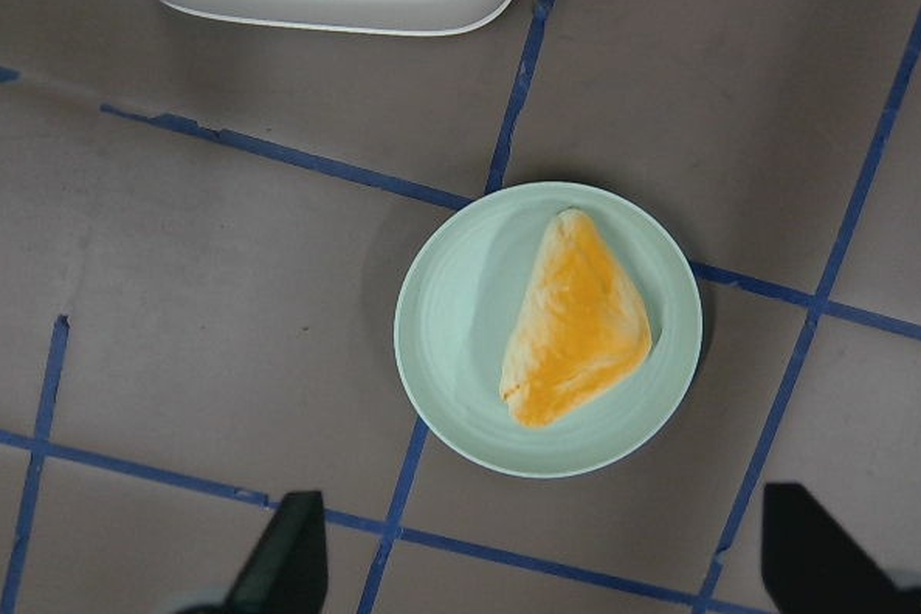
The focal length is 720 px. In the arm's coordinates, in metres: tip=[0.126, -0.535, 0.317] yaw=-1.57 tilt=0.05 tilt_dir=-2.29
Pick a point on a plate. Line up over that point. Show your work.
Plate: at (462, 289)
Going straight down, the gripper lands at: (486, 269)
Error right in the picture ~ -0.016 m
Error up in the picture ~ -0.013 m
Picture right, in the arm's axes = (cos(yaw), sin(yaw)) = (cos(-1.57), sin(-1.57)) = (0.001, -1.000)
Picture up, in the arm's axes = (-sin(yaw), cos(yaw)) = (1.000, 0.001)
Move = error right * picture right + error up * picture up = -0.016 * (0.001, -1.000) + (-0.013) * (1.000, 0.001) = (-0.013, 0.016) m
Goal = tip + move = (0.126, -0.535) + (-0.013, 0.016) = (0.113, -0.519) m
Distance to move = sqrt((-0.013)**2 + 0.016**2) = 0.021 m
Lined up to begin with (within 0.02 m)? 0.021 >= 0.02, so no
